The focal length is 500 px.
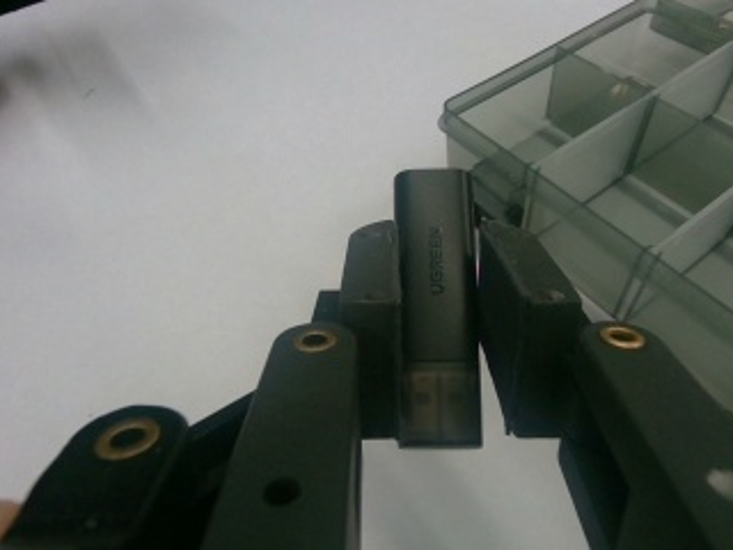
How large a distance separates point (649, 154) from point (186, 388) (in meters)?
0.200

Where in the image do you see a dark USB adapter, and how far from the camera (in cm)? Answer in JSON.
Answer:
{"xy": [438, 303], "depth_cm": 9.6}

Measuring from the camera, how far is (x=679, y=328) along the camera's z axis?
140 mm

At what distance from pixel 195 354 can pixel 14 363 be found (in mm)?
73

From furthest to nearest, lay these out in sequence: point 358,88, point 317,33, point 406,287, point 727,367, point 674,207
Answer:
point 317,33 → point 358,88 → point 674,207 → point 727,367 → point 406,287

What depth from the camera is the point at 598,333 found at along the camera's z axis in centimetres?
7.0

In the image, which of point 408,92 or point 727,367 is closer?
point 727,367

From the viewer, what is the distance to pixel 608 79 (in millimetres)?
191

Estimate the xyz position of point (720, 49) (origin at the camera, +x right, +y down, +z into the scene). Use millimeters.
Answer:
(143, -91, 189)

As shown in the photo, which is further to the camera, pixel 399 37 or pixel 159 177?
pixel 399 37

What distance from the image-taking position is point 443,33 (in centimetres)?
30.2

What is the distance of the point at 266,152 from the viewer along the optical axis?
0.256 metres

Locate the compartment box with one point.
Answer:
[708, 195]

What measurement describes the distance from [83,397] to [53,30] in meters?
0.305

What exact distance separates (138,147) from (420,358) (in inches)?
9.37

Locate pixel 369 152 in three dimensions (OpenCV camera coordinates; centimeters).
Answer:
(0.2, -6.0, 24.5)

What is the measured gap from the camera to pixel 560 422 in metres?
0.078

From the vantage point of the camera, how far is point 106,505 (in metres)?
0.051

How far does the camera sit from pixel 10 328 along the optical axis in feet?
0.695
